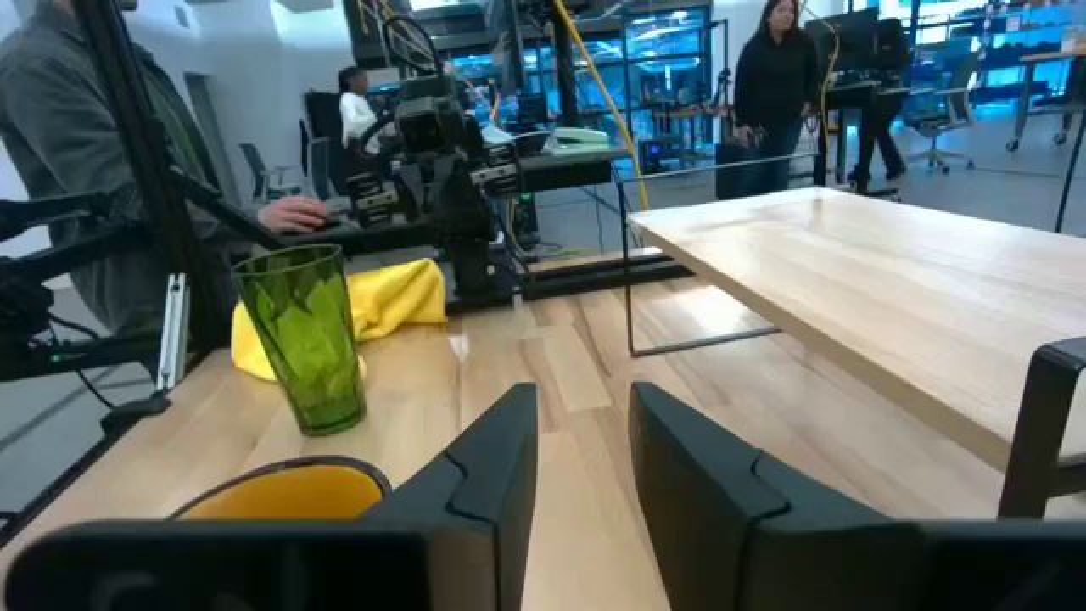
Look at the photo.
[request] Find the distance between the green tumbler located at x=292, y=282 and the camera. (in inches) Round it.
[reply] 18 in
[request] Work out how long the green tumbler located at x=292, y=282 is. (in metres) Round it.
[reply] 0.17 m
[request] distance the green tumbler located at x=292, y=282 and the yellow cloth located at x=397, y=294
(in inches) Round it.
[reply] 10 in
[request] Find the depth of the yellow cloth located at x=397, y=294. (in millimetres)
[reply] 708 mm
